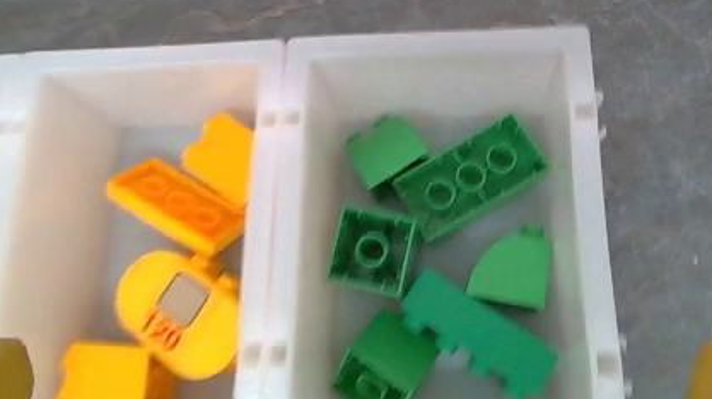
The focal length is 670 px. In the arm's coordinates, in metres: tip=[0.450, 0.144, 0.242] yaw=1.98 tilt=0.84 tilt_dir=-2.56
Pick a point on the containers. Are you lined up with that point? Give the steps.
Containers: pixel (272, 232)
Going straight down, the gripper lands at: (459, 376)
Gap right in the image ≈ -0.061 m
Gap up in the image ≈ 0.050 m
Image right, in the arm's axes = (cos(yaw), sin(yaw)) = (cos(1.98), sin(1.98)) = (-0.398, 0.917)
Image up, in the arm's axes = (-sin(yaw), cos(yaw)) = (-0.917, -0.398)
Move = gap right × image right + gap up × image up = -0.061 × (-0.398, 0.917) + 0.050 × (-0.917, -0.398) = (-0.022, -0.076) m
Goal = tip + move = (0.450, 0.144) + (-0.022, -0.076) = (0.428, 0.068) m
Distance to move = √((-0.022)² + (-0.076)²) = 0.079 m
Lined up (within 0.02 m)? 0.079 ≥ 0.02, so no
